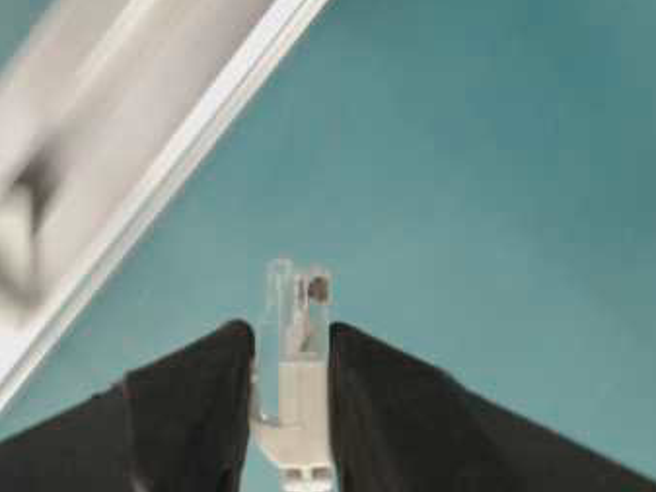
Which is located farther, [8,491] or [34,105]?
[34,105]

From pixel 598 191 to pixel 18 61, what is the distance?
4.15 inches

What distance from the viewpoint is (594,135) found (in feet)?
0.763

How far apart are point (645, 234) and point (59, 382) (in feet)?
0.370

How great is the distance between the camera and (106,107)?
0.215 metres

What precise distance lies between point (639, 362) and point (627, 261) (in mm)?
19

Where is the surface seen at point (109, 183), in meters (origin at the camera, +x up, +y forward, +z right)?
(0.011, 0.215, -0.037)

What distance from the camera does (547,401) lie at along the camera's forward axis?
0.775ft

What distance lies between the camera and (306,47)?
0.762 feet

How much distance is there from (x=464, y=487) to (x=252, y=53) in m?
0.139

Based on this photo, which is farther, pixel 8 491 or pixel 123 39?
pixel 123 39

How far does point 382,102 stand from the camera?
234mm

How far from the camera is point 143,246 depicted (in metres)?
0.236

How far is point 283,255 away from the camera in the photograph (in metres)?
0.236

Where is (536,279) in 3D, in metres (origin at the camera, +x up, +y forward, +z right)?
(-0.006, 0.235, 0.038)

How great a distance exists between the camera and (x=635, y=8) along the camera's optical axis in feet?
0.755

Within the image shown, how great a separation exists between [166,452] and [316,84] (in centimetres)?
14.5

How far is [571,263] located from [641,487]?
0.147 metres

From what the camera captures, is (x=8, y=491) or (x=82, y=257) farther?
(x=82, y=257)

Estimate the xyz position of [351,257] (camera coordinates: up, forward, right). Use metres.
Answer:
(-0.002, 0.236, 0.004)

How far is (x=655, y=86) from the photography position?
23.1 cm
